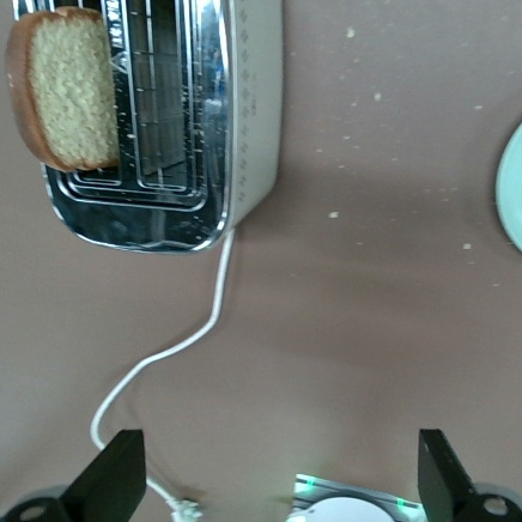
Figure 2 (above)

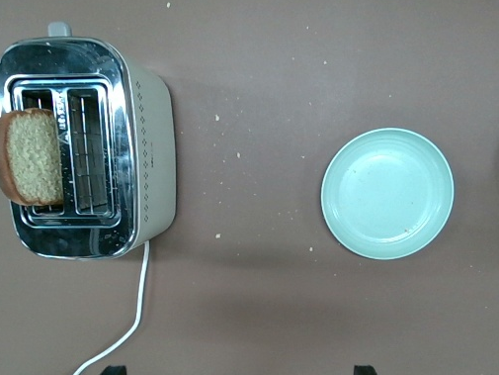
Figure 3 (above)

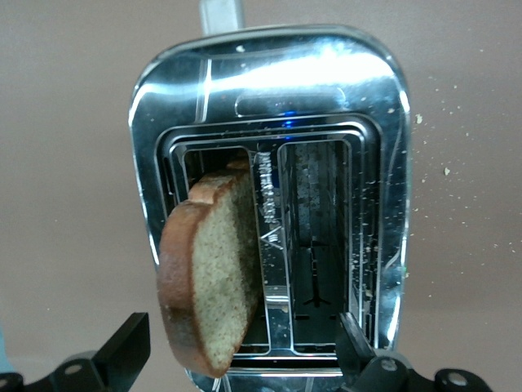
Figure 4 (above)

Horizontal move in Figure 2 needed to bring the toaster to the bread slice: left.
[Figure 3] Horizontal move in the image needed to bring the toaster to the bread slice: left.
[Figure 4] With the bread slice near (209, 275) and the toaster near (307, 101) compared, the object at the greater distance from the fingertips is the toaster.
